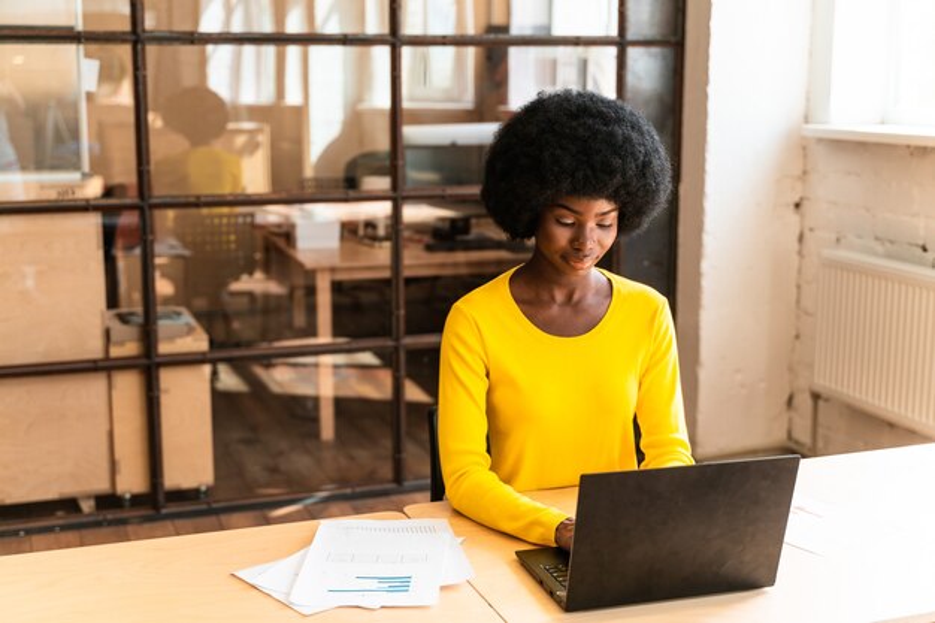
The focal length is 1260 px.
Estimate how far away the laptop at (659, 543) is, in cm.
167.2
